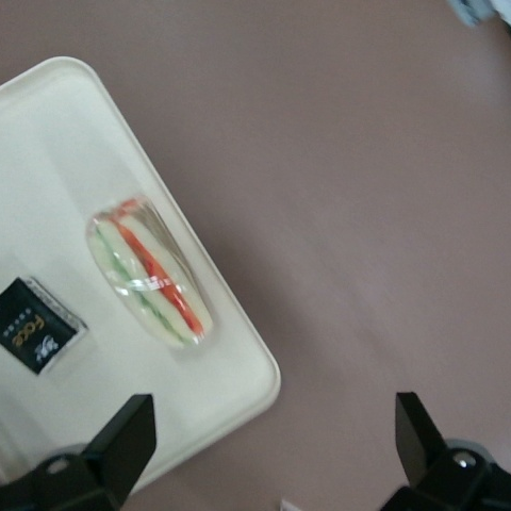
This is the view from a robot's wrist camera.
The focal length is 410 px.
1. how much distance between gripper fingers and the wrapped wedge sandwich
Distance is 0.227 m.
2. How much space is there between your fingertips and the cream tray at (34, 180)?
0.355 m away.
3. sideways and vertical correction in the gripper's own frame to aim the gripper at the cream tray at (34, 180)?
It's 0.245 m to the left and 0.094 m up.
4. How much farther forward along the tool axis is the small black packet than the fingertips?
0.195 m or so.
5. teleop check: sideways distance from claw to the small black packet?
From here, 0.231 m to the left.
